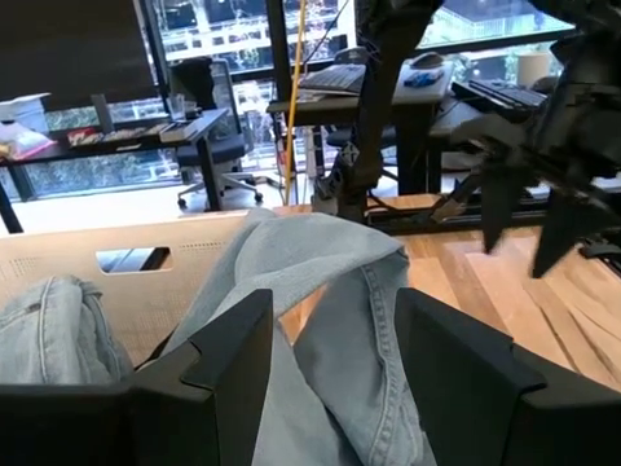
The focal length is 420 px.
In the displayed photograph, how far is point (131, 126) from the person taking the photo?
2.23 meters

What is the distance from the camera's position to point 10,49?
2884 mm

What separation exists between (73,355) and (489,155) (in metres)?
0.37

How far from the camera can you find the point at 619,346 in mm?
493

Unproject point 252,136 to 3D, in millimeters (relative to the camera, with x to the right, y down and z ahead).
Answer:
(-480, -794, 3441)

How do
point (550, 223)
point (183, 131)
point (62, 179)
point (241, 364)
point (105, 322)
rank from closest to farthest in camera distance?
point (241, 364) → point (105, 322) → point (550, 223) → point (183, 131) → point (62, 179)

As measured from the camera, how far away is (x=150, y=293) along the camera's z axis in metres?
0.42

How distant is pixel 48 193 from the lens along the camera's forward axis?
11.440ft

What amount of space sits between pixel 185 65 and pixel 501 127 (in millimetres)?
3035

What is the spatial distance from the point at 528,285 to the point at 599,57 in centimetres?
33.8

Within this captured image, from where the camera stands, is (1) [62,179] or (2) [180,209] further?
(1) [62,179]

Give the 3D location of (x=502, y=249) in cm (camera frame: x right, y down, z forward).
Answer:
(31.4, 2.7, 70.1)

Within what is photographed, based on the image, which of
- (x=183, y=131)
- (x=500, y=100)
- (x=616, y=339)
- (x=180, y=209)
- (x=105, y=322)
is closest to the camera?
(x=105, y=322)

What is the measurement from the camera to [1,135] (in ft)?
6.50

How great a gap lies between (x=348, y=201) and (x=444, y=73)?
0.65 metres

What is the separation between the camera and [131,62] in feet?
9.68

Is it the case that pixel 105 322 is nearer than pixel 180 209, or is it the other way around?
pixel 105 322

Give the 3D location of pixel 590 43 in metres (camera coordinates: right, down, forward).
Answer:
(0.240, -0.163, 0.371)

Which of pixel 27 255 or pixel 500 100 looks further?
pixel 500 100

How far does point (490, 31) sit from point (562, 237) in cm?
329.9

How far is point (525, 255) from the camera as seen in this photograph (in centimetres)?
67.8

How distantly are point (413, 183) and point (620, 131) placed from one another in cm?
76.7

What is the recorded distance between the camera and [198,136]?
6.404 ft
